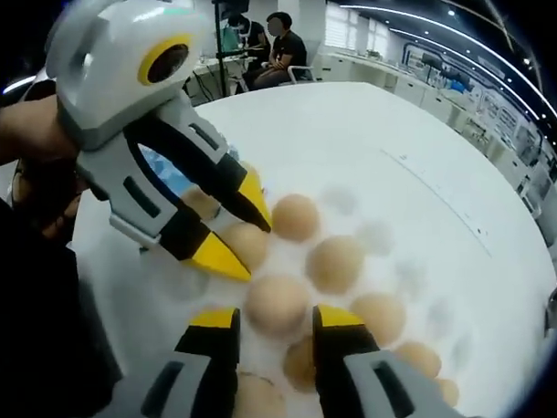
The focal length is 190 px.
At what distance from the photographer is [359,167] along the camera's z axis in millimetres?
273

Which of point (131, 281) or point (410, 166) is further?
point (410, 166)

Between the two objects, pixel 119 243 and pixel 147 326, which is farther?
pixel 119 243

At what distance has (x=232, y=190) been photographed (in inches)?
5.17

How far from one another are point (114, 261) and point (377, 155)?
1.405 ft

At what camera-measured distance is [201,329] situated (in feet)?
0.23

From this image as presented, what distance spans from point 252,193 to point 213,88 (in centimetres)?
206.1

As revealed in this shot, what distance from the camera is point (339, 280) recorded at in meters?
0.12

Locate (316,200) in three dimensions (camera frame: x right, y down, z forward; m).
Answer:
(0.037, -0.009, 0.186)

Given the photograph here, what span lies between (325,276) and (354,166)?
20.4 cm

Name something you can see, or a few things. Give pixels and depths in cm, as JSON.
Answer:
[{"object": "egg", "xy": [278, 303], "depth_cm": 10.4}]

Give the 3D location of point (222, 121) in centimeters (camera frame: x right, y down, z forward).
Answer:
(-12.3, -19.5, 38.4)

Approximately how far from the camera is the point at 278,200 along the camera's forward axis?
0.18m

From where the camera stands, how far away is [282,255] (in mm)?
148

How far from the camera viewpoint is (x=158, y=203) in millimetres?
87

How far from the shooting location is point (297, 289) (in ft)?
0.37

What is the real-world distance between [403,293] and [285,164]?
8.69 inches

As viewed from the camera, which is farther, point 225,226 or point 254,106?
point 254,106
